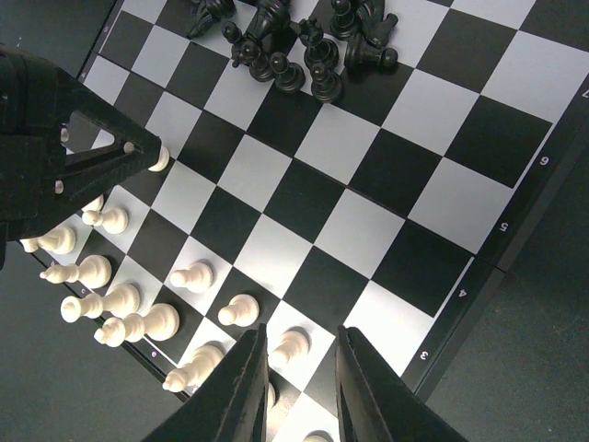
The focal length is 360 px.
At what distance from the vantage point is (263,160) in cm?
18.8

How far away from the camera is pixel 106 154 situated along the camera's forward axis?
0.596ft

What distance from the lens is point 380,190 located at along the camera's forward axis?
16.8 centimetres

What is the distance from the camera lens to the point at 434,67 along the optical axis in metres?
0.165

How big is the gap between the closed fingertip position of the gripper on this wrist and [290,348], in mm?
70

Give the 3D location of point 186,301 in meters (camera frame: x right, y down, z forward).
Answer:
(-0.056, 0.043, 0.195)

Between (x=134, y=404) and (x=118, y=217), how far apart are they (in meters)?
0.114

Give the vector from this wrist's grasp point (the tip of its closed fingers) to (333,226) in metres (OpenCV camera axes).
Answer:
(0.018, -0.031, 0.077)

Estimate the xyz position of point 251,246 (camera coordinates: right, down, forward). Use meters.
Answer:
(-0.020, 0.012, 0.185)

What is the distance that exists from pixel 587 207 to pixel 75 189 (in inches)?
8.62

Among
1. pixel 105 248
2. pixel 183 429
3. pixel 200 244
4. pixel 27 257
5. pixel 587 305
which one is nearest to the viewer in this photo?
pixel 183 429

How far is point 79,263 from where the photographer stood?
22.2 centimetres

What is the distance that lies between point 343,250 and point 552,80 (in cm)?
11.4

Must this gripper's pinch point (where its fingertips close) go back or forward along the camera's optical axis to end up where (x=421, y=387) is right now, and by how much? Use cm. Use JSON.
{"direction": "forward", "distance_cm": 5.9}

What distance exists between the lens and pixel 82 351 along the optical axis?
0.233 meters

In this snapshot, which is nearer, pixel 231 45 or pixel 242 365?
pixel 242 365

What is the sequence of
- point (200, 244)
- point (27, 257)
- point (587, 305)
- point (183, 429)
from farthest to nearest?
1. point (27, 257)
2. point (200, 244)
3. point (587, 305)
4. point (183, 429)

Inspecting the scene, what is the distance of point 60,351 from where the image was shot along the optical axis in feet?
0.787

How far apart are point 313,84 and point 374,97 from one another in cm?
3.0

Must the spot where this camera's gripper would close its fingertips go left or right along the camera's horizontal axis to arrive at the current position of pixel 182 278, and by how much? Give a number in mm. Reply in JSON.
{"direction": "left", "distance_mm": 55}

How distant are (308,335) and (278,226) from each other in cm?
5.5

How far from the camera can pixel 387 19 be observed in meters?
0.167

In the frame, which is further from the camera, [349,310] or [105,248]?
[105,248]

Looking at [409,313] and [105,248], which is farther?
[105,248]

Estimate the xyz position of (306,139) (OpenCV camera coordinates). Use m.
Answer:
(0.008, -0.041, 0.181)

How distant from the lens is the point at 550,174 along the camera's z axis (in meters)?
0.147

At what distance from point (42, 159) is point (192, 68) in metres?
0.118
